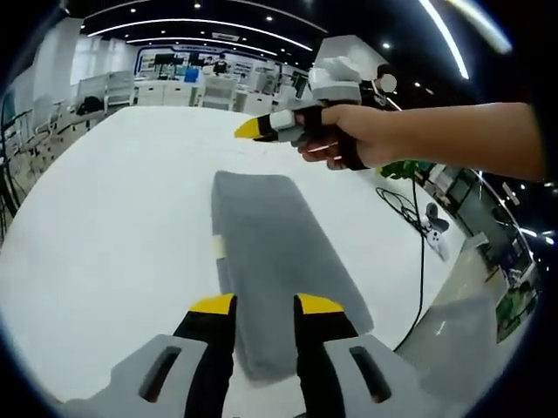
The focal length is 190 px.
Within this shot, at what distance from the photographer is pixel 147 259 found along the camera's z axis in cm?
19.6

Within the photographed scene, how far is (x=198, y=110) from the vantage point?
818mm

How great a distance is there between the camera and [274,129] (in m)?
0.238

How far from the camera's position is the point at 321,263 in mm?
285

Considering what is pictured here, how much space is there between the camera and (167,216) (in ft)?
0.853

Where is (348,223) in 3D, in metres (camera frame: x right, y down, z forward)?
(0.174, 0.025, 0.409)

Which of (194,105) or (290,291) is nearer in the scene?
(290,291)

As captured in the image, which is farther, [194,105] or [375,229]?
[194,105]

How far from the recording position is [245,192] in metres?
0.372

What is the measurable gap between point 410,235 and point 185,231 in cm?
62.8

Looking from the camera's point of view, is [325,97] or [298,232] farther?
[298,232]

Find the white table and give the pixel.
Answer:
(105, 226)

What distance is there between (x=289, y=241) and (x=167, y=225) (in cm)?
19.7

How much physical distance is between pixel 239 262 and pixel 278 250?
2.69 inches

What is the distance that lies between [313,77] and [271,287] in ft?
0.939

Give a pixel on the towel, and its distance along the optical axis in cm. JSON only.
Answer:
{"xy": [277, 252], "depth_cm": 27.9}

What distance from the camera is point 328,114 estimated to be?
0.194 metres

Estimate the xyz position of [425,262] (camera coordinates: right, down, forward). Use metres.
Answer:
(0.448, 0.148, 0.398)

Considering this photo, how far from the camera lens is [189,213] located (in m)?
0.281
